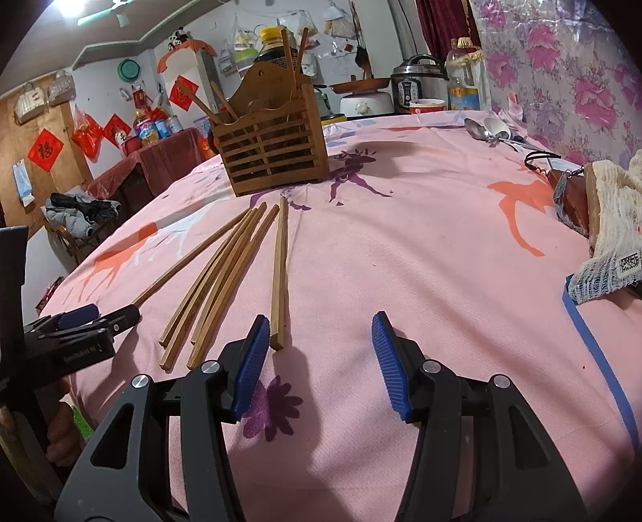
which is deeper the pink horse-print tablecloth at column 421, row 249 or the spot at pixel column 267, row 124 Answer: the spot at pixel column 267, row 124
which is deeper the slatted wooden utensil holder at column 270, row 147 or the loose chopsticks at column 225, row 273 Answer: the slatted wooden utensil holder
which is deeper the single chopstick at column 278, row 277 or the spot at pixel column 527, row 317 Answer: the single chopstick at column 278, row 277
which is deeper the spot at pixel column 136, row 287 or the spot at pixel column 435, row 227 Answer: the spot at pixel column 136, row 287
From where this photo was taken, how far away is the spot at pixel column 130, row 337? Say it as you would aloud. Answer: fifteen centimetres
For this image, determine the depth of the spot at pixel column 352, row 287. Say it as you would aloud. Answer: fifteen centimetres
